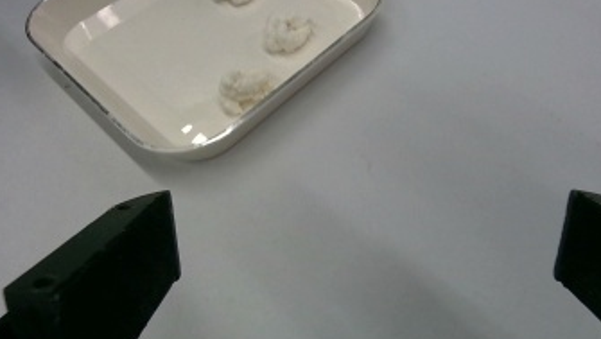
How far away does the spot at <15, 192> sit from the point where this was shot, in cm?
about 18.1 centimeters
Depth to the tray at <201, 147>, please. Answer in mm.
about 161 millimeters
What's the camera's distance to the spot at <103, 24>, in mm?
about 235 millimeters
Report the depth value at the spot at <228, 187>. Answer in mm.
about 170 millimeters
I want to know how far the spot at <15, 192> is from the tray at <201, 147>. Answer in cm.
about 9.1 centimeters
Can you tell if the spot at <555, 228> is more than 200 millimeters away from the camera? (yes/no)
no
